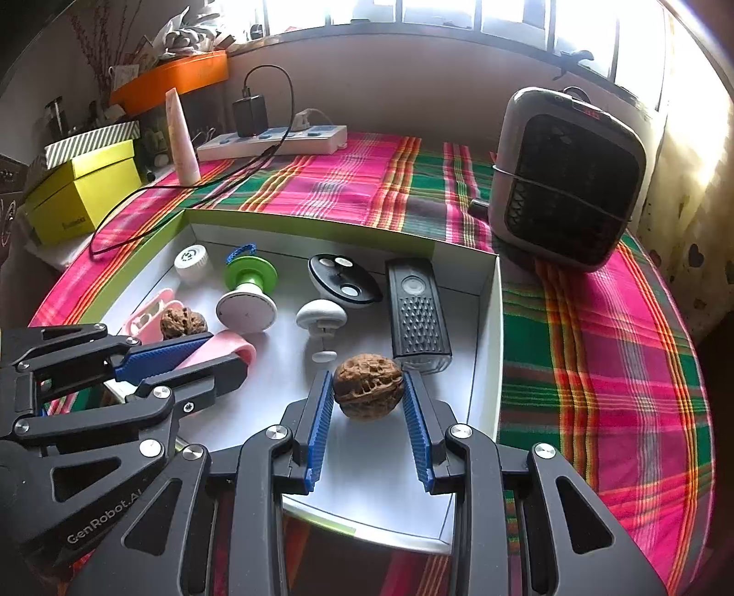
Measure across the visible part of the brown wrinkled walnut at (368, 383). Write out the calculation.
Actual span ≈ 2.7 cm
Endpoints: (368, 353), (368, 419)
Apparent span = 419 - 353 = 66 px
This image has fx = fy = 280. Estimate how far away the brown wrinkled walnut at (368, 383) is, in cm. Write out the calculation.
Depth = focal length × actual span / apparent span = 280 × 2.7 / 66 = 11.5 cm
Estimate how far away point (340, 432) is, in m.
0.12
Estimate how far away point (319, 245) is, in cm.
17.7
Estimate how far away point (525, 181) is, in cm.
15.6
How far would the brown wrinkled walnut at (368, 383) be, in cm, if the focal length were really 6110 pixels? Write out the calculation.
Depth = focal length × actual span / apparent span = 6110 × 2.7 / 66 = 250.0 cm
